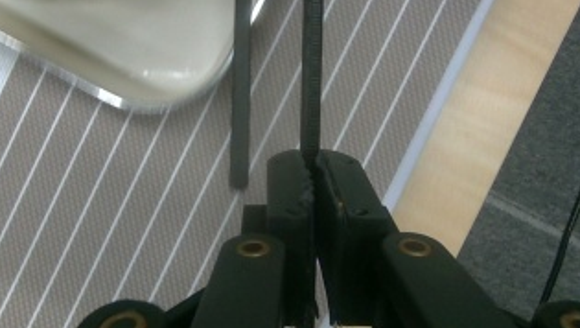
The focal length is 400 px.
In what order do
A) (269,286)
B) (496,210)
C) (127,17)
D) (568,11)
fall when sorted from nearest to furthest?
(269,286), (127,17), (568,11), (496,210)

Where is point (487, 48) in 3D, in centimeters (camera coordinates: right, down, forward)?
(8.4, -4.9, 17.3)

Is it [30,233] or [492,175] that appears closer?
[30,233]

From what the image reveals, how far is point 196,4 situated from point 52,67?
57mm

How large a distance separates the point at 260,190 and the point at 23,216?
0.095 metres

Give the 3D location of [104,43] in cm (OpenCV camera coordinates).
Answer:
(-7.2, -4.7, 15.1)

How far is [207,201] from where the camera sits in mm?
157

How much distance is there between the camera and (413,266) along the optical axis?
0.066m

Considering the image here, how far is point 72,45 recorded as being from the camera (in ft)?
0.491

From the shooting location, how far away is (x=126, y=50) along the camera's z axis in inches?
5.96

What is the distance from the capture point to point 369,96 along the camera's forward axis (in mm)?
159

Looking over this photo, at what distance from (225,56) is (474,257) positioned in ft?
2.797

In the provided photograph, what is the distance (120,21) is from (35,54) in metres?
0.033

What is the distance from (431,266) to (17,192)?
157 millimetres

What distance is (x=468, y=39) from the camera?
160mm

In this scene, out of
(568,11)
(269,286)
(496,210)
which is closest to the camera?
(269,286)

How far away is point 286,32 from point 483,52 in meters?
0.086

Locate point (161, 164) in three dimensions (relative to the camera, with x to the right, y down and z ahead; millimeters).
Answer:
(-51, 0, 155)

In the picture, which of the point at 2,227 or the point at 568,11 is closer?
the point at 2,227

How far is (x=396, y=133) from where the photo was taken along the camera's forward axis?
160 millimetres

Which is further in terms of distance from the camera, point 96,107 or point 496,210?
point 496,210

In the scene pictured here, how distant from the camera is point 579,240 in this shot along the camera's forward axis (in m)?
0.873

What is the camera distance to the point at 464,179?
0.178 m
